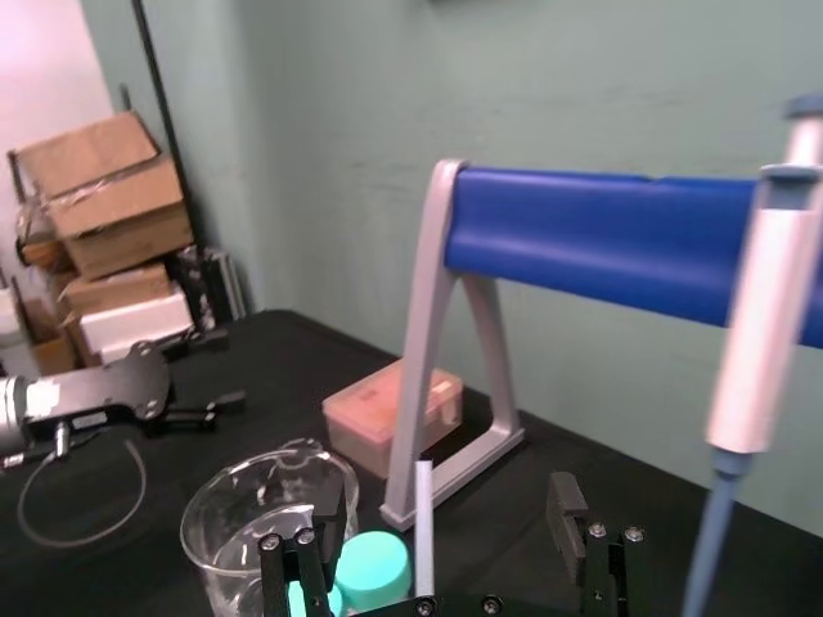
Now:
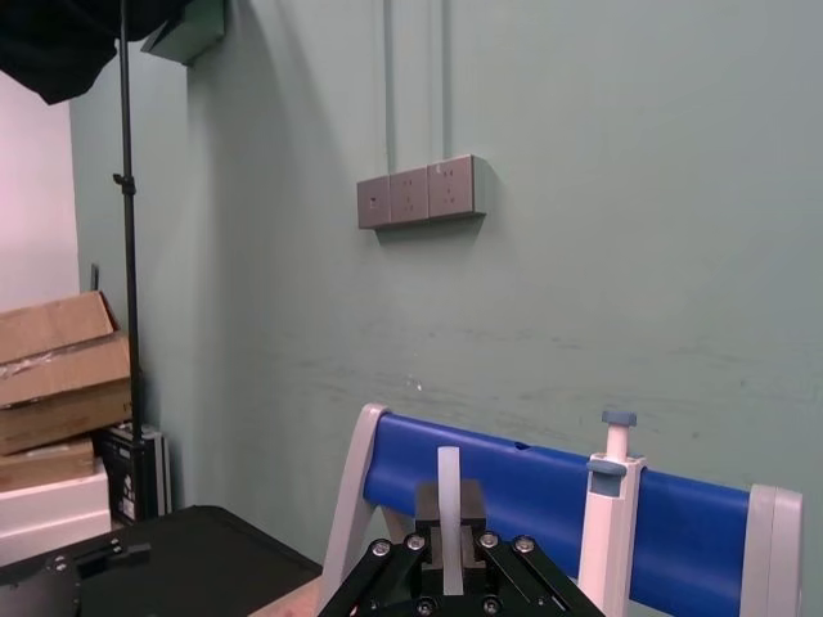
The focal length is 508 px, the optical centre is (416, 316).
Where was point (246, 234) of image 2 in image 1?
[272, 18]
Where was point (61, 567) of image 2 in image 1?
[145, 351]
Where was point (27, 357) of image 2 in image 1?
[81, 187]
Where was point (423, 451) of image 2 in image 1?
[515, 201]
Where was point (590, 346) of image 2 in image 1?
[698, 98]
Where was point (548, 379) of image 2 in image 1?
[639, 148]
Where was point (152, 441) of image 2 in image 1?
[217, 261]
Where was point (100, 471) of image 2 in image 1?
[177, 291]
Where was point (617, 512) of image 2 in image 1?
[802, 230]
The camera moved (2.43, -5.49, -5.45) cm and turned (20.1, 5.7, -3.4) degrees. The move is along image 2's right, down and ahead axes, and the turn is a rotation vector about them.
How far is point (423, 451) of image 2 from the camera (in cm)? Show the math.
Same point in image 1: (515, 201)
Lens distortion: small
Corrected for the turn = (515, 201) rotated by (-20.1, -5.7, 3.4) degrees = (463, 386)
Shift in y = 386 - 451 = -65 px
Pixels from centre = 386 - 316 = 70 px
Depth = (focal length × move down - pixels from centre × move ahead) / shift = (508 × (-5.49) - 70 × (-5.45)) / (-65) = (-2788.92 - (-381.5)) / (-65) = -2407.42 / (-65) = 37.0 cm
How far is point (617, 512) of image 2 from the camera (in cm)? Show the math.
Same point in image 1: (802, 230)
Lens distortion: small
Corrected for the turn = (802, 230) rotated by (-20.1, -5.7, 3.4) degrees = (730, 430)
Shift in x = 730 - 617 = 113 px
Pixels from centre = 730 - 416 = 314 px
Depth = (focal length × move right - pixels from centre × move ahead) / shift = (508 × 2.43 - 314 × (-5.45)) / 113 = (1234.44 - (-1711.3)) / 113 = 2945.74 / 113 = 26.1 cm
